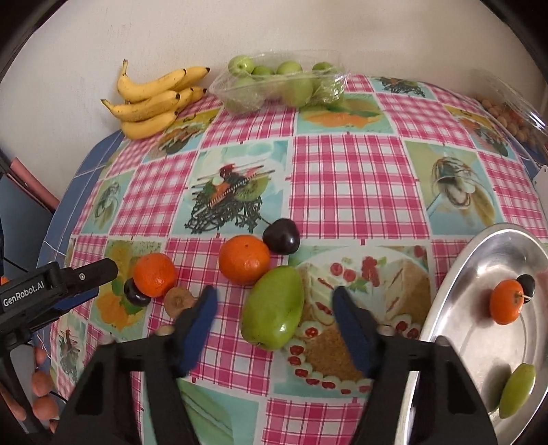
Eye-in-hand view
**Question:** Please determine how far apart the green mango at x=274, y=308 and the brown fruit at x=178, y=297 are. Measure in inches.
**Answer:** 3.0

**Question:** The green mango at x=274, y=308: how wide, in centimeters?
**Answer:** 3.5

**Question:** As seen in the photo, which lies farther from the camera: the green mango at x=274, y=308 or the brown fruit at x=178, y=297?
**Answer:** brown fruit

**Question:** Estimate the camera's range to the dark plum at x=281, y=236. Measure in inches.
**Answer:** 5.8

